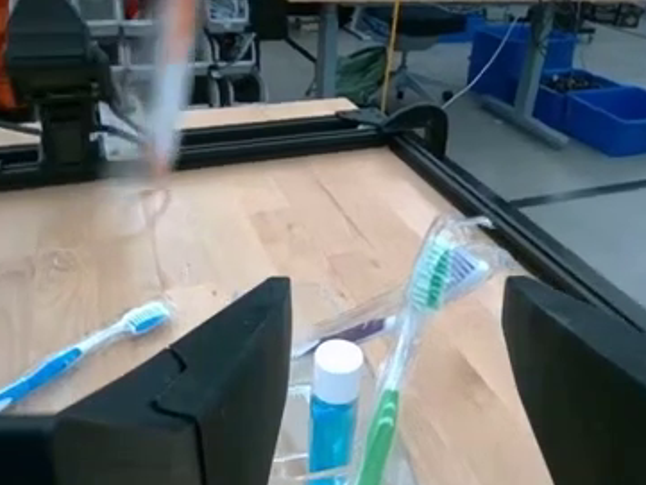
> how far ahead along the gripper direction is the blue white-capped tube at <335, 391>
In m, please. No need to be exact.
Close to 0.12 m.
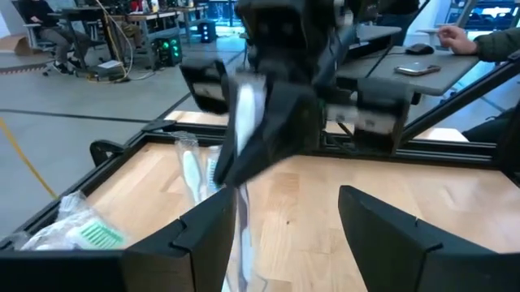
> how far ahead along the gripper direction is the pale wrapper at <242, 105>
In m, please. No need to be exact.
Close to 0.08 m.
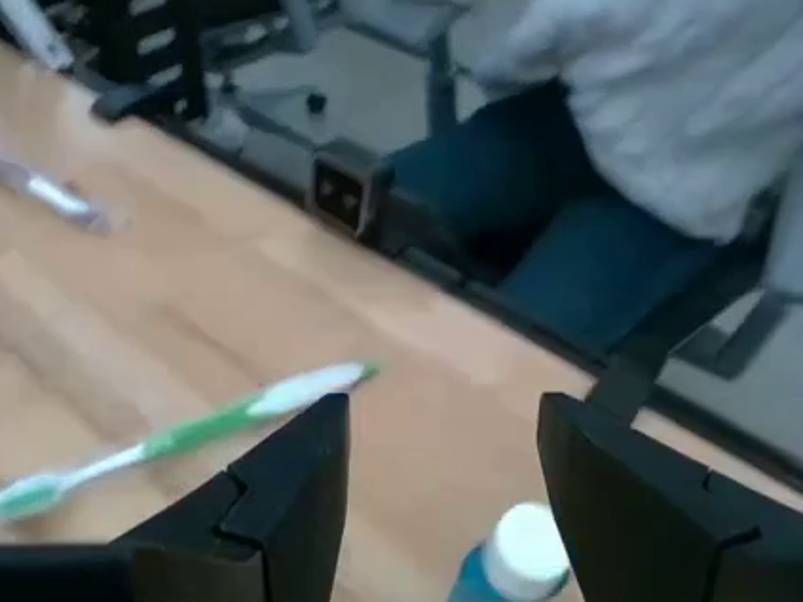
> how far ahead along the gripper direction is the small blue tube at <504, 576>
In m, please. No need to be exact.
Close to 0.04 m.
